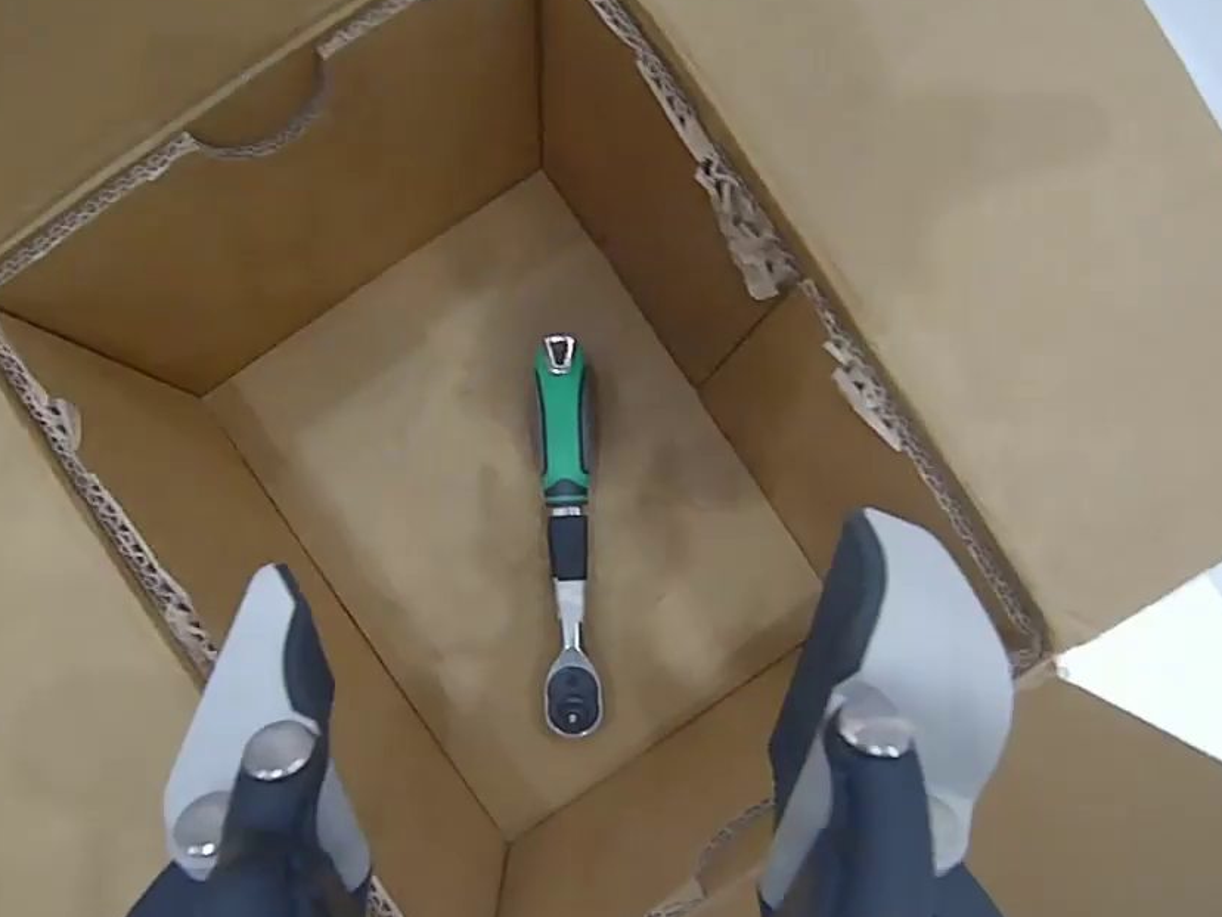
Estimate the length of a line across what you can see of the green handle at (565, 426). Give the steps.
Physical span ~ 8.3 cm
Endpoints: (560, 336), (571, 504)
Span in the image = sqrt((571 - 560)**2 + (504 - 336)**2) = 168 px
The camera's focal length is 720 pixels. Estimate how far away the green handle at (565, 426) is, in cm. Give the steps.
Depth = focal length * physical span / span in the image = 720 * 8.3 / 168 = 35.6 cm
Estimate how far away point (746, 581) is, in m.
0.384
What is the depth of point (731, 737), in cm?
34.0
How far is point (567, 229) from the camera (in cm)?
38.5
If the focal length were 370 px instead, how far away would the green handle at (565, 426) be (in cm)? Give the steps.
Depth = focal length * physical span / span in the image = 370 * 8.3 / 168 = 18.3 cm
